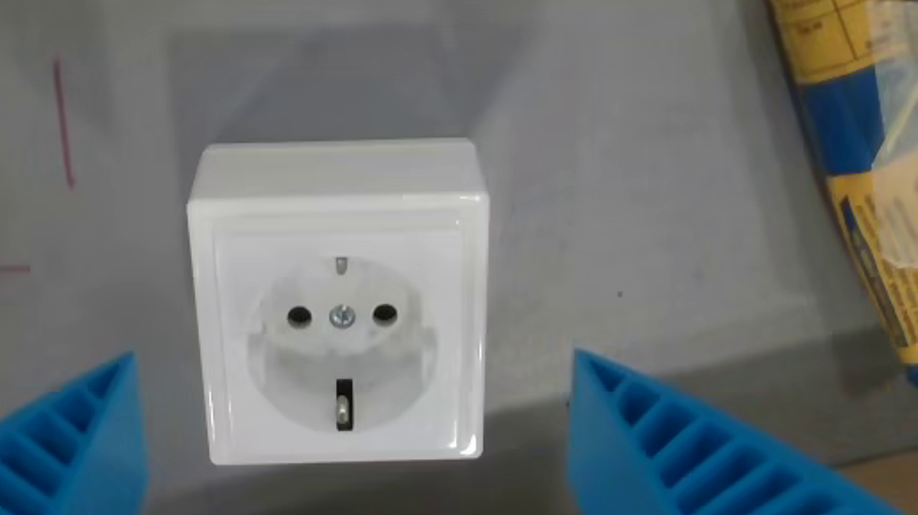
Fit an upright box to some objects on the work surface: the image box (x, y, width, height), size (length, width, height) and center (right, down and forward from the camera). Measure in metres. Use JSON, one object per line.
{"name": "white power socket", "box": [188, 139, 301, 326], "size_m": [0.060, 0.059, 0.051], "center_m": [-0.026, 0.008, 0.243]}

